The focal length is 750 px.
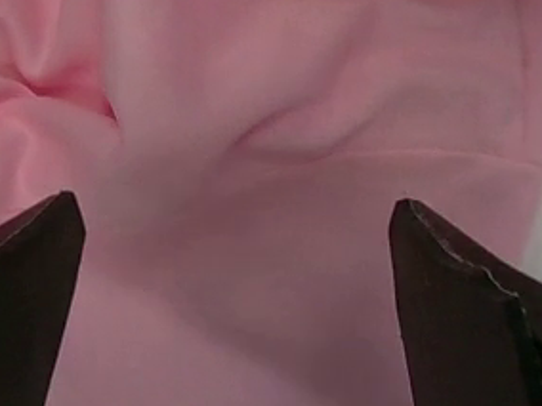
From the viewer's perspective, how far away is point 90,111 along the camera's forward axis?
19.9 centimetres

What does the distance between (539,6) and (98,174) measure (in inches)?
4.85

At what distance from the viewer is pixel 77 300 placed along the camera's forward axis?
22.8 centimetres

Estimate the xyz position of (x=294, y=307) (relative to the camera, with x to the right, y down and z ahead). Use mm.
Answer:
(6, 28, 208)

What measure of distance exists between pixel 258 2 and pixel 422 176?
6.6cm

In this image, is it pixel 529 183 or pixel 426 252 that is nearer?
pixel 426 252

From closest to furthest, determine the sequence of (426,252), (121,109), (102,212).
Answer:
(426,252), (121,109), (102,212)

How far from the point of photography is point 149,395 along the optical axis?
22.0cm

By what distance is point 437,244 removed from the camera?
0.122 meters

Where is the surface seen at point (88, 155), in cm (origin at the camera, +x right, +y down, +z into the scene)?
(-4.8, -1.3, 19.8)

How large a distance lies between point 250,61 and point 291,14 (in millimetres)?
22

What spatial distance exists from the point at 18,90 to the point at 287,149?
0.078 metres

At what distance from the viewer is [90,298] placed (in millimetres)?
226

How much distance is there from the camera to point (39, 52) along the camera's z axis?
0.209 meters

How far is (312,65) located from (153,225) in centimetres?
6.4

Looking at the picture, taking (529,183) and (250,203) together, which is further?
(250,203)

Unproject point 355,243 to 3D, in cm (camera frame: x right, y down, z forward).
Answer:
(2.3, 1.0, 20.3)

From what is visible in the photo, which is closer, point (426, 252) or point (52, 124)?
point (426, 252)

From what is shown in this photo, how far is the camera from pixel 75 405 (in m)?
0.227

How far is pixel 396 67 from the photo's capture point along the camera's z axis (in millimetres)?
201

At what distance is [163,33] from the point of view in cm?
18.2

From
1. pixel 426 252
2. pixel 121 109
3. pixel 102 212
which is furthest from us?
pixel 102 212

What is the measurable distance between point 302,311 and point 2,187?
0.090 m
